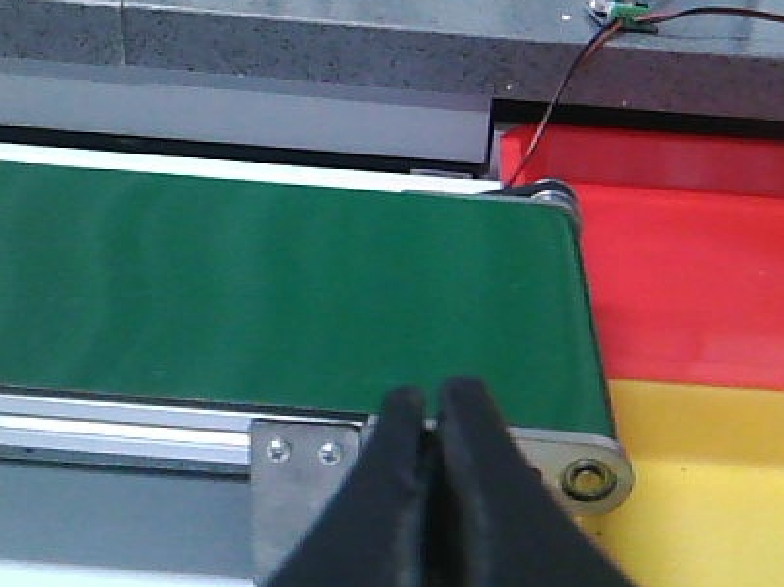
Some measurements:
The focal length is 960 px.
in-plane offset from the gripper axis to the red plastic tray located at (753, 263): 17 centimeters right / 15 centimeters down
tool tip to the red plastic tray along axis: 38 centimeters
